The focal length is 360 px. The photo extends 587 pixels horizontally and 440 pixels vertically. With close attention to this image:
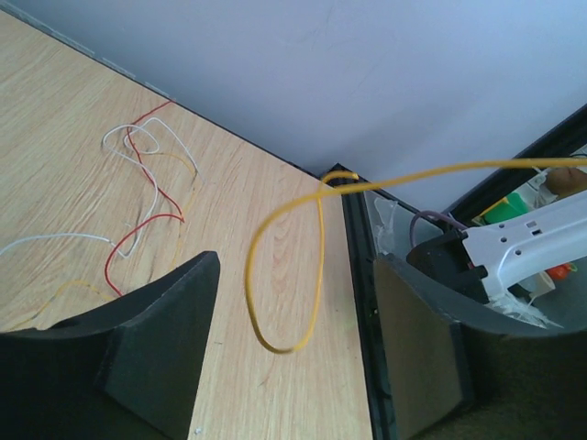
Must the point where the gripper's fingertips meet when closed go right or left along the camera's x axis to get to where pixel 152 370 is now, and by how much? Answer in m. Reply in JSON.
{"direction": "left", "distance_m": 0.026}

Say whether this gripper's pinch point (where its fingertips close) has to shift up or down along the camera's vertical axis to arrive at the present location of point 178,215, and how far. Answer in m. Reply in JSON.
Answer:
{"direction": "up", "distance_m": 0.023}

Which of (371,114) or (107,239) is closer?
(107,239)

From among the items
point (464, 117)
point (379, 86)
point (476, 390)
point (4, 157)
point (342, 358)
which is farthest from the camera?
point (464, 117)

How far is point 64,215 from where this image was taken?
318 mm

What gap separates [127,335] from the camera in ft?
0.230

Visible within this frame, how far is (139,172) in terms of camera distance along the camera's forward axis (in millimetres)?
397

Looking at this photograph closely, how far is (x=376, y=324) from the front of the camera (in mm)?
451

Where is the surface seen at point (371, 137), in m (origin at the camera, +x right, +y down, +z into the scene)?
(0.139, -0.150, 0.641)

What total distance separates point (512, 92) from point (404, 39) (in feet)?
0.693

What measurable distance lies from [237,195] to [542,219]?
34.2cm

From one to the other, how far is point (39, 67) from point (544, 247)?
57.1 cm

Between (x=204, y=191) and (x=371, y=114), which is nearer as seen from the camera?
(x=204, y=191)

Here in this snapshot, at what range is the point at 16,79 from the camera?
1.235ft

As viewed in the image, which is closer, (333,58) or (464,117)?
(333,58)

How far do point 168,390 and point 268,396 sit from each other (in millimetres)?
263

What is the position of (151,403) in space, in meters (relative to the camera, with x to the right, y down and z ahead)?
(-0.033, 0.042, 0.082)

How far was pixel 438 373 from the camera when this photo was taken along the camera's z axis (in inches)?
3.17

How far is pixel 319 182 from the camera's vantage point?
1.984 feet

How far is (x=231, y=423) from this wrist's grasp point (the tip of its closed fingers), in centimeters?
21.3

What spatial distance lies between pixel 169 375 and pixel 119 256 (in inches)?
10.45

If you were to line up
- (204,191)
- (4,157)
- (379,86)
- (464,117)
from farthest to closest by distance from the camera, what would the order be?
1. (464,117)
2. (379,86)
3. (204,191)
4. (4,157)

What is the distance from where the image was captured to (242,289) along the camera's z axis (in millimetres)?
383

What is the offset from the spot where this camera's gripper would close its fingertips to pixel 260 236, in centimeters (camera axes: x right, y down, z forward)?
(-3.4, 0.2, 29.5)

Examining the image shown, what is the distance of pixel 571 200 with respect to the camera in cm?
34.9

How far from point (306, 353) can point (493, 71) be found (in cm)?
50.8

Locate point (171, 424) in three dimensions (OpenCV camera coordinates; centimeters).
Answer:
(-3.3, 5.4, 9.5)
